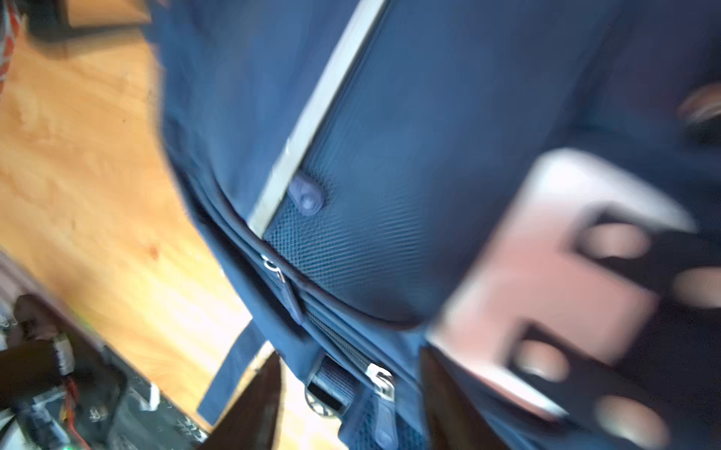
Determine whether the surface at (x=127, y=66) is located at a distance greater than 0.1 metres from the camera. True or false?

true

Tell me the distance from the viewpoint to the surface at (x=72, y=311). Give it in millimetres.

The depth is 299 millimetres.

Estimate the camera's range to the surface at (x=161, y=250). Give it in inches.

Somewhere near 10 inches.

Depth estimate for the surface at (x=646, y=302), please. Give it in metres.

The depth is 0.09 metres.

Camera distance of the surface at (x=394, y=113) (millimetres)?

Estimated at 101 millimetres.

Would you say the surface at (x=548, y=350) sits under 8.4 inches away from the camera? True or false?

true

